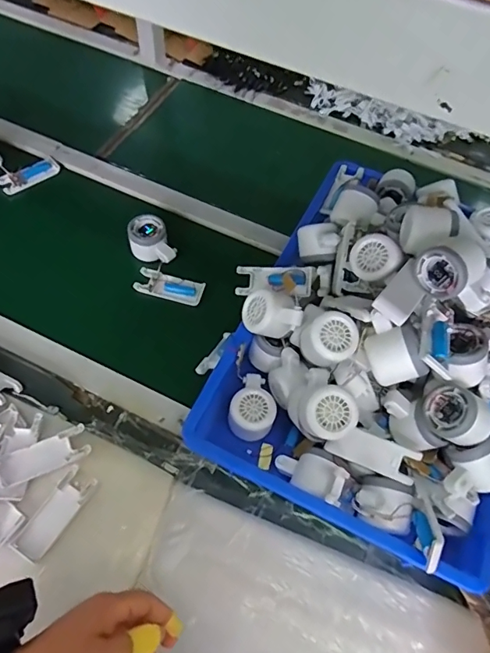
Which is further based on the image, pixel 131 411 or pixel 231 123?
pixel 231 123

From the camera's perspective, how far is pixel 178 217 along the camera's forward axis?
33.89 inches

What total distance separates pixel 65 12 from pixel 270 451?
1.13 metres

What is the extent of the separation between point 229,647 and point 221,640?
0.034 feet

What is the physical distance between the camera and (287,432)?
23.42 inches

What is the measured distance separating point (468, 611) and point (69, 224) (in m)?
0.81

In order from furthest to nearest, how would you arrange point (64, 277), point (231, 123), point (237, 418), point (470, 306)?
point (231, 123), point (64, 277), point (237, 418), point (470, 306)

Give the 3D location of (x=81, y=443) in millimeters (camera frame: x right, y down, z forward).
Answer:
(-204, 147, 573)

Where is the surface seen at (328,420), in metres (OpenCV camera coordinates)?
(0.088, 0.100, 0.486)

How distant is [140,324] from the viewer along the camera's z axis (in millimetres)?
807

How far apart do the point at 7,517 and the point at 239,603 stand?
0.28 metres

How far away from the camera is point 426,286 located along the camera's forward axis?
512 mm

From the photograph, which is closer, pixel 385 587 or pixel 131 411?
pixel 385 587

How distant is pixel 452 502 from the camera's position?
1.673 ft

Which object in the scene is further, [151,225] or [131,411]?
[151,225]

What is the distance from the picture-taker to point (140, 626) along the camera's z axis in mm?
381

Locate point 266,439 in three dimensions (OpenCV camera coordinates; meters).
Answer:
(0.028, 0.147, 0.597)

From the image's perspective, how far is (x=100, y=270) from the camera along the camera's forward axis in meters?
0.81

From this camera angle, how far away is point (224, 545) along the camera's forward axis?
538 millimetres

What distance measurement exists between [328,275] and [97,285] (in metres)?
0.42

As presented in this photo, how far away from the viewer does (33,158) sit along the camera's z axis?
81.9 cm

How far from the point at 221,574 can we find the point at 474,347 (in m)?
0.38

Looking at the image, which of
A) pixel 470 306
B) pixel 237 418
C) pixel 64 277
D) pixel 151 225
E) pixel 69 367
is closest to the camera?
pixel 470 306
